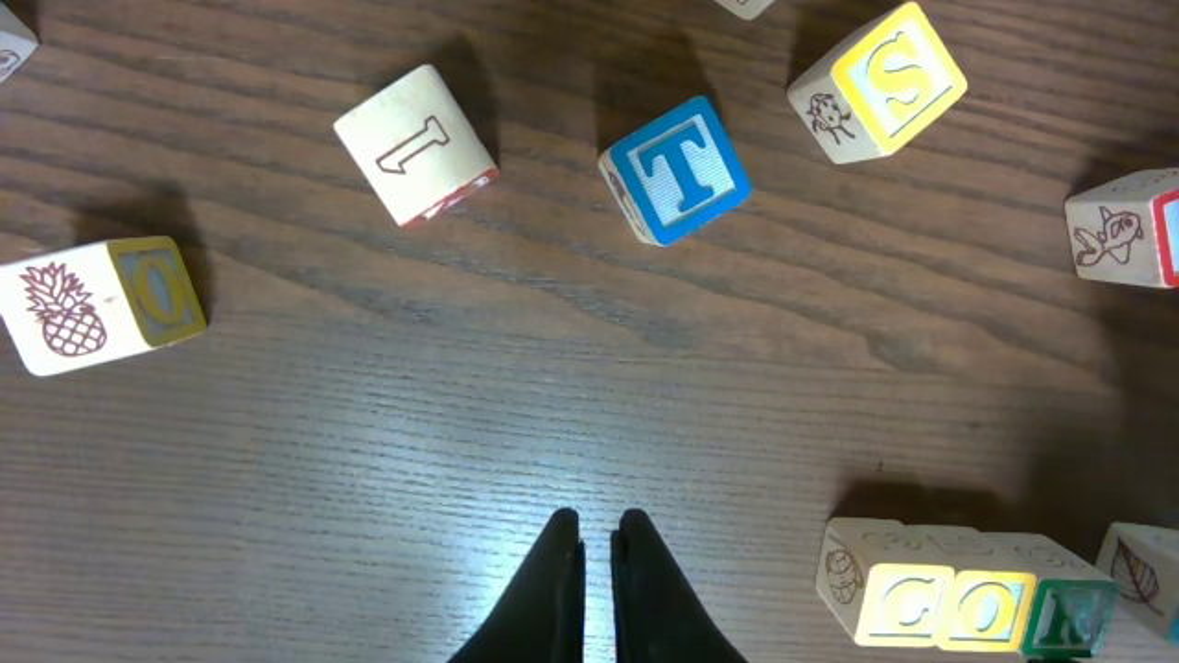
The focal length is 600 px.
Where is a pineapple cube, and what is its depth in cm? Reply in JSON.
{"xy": [102, 299], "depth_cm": 15.1}
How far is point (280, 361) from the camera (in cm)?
18.9
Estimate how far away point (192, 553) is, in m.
0.198
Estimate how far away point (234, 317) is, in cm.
18.5
